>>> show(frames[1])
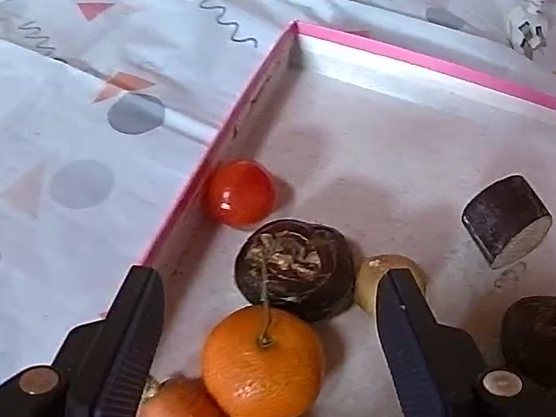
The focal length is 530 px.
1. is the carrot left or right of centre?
left
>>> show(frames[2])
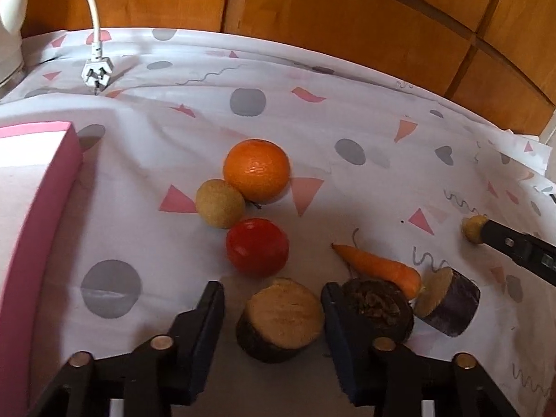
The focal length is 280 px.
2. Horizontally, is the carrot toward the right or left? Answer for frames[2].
right
